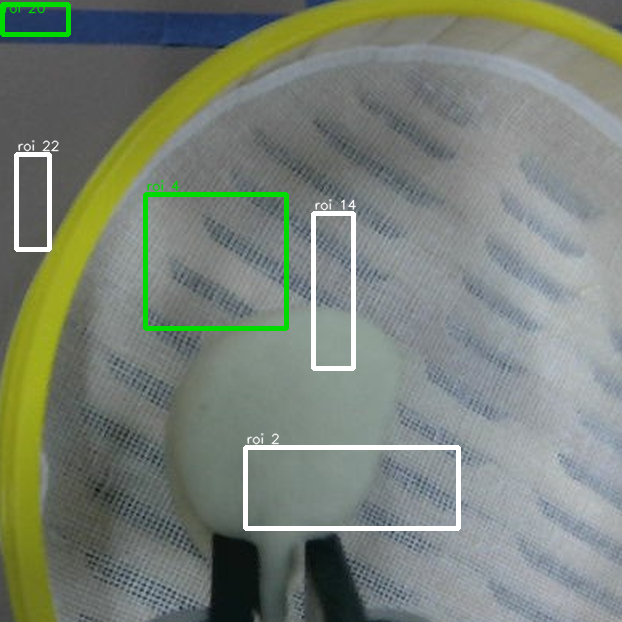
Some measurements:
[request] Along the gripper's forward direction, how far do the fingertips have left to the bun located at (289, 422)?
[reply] 0.7 cm.
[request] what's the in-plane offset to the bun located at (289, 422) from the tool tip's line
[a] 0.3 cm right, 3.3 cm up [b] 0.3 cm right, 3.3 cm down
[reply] [a] 0.3 cm right, 3.3 cm up
